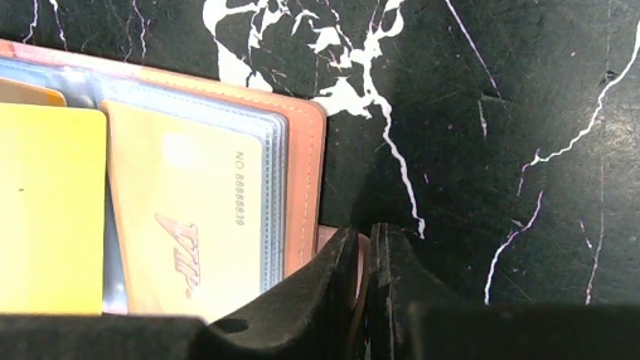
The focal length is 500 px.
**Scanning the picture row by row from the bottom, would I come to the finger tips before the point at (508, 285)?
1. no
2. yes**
1

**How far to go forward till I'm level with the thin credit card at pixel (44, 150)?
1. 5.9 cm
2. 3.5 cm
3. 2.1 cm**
3

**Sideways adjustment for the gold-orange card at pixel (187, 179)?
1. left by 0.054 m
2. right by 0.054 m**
1

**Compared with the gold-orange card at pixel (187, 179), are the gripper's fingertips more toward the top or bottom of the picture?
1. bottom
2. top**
1

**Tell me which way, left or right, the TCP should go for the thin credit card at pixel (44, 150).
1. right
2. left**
2

